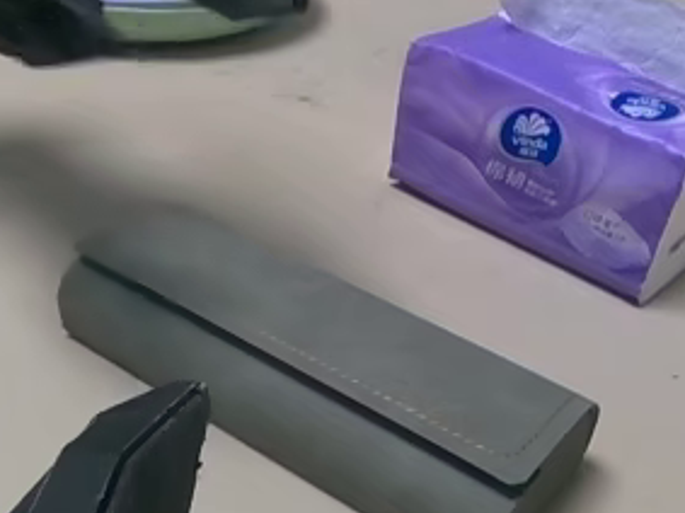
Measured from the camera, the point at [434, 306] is 32.9 centimetres away.
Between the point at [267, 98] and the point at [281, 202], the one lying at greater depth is the point at [267, 98].
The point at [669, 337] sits 32.9 centimetres from the camera.
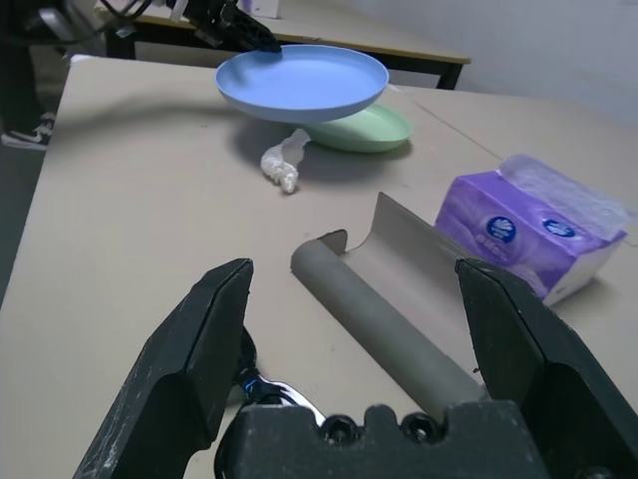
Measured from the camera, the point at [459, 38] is 165.5 centimetres away.
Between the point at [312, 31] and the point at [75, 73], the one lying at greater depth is the point at [312, 31].
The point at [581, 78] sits 124.2 centimetres from the camera.
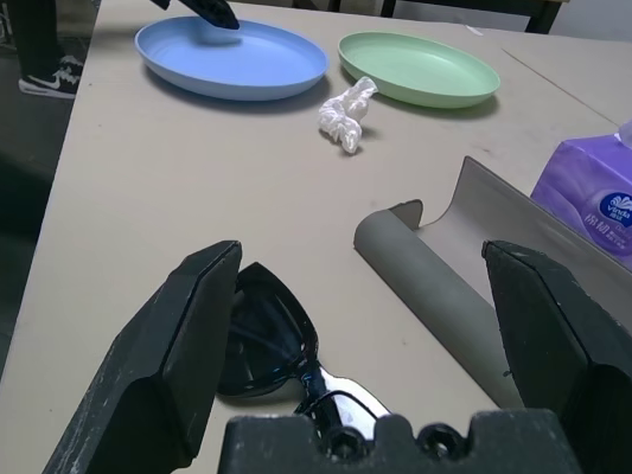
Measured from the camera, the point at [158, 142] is 34.6 centimetres away.
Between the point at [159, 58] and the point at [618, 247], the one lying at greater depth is the point at [159, 58].
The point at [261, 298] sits 22.3 centimetres from the camera.
